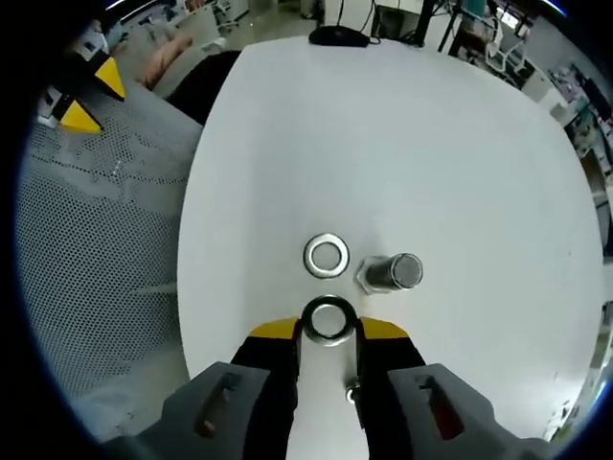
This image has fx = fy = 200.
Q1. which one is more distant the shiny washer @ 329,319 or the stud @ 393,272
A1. The shiny washer, it's more distant.

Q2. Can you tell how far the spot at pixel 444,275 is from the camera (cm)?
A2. The depth is 15.5cm.

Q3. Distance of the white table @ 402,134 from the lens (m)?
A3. Approximately 0.194m.

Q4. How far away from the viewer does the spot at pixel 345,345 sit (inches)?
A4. Estimated at 5.6in.

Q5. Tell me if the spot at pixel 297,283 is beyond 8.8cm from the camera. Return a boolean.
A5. true

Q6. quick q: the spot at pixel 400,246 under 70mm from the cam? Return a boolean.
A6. false

